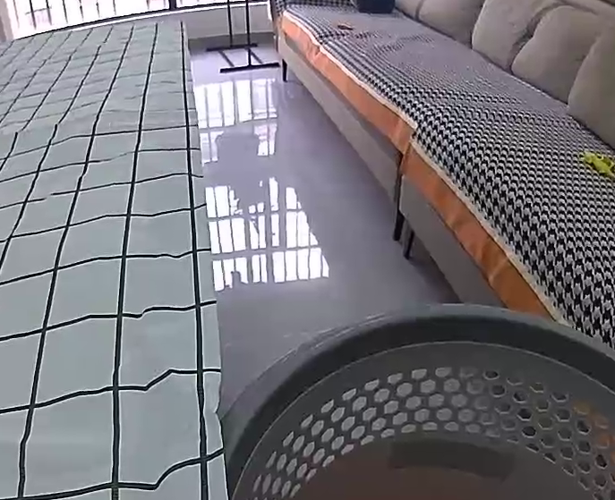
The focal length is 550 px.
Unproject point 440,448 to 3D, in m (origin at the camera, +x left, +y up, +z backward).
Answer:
(-0.087, -0.124, -0.328)

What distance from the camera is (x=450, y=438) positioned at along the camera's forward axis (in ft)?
1.06

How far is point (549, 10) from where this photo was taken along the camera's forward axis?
1.63 meters

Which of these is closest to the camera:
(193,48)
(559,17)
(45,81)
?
(45,81)

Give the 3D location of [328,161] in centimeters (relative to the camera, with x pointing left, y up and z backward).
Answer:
(-8.0, 34.4, -210.2)

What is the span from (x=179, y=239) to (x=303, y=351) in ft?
0.32

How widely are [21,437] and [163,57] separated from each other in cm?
54.8

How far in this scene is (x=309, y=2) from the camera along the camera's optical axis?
255.0 centimetres

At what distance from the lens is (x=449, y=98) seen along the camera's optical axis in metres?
1.38

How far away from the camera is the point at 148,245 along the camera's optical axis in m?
0.29

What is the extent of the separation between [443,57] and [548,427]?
1.71 m

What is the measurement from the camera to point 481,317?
282 millimetres

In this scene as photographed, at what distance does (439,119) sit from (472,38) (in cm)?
103.1

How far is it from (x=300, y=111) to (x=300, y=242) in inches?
43.54

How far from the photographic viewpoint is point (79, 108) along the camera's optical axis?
1.609 ft

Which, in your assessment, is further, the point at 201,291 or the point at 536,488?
the point at 536,488

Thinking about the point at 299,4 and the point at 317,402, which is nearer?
the point at 317,402

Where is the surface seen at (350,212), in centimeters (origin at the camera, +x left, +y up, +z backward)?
(-13.9, 12.4, -178.6)

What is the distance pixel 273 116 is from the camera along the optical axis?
8.162ft

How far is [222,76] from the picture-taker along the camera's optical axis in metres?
3.03

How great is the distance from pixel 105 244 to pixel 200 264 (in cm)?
6.0

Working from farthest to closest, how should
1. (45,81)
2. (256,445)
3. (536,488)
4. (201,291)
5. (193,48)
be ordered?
1. (193,48)
2. (45,81)
3. (536,488)
4. (201,291)
5. (256,445)

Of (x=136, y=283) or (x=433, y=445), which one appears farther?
(x=433, y=445)
